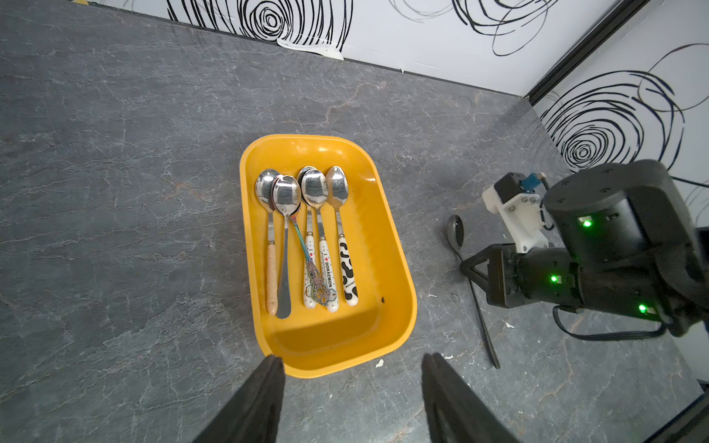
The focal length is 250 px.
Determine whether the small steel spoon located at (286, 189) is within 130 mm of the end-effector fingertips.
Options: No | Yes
No
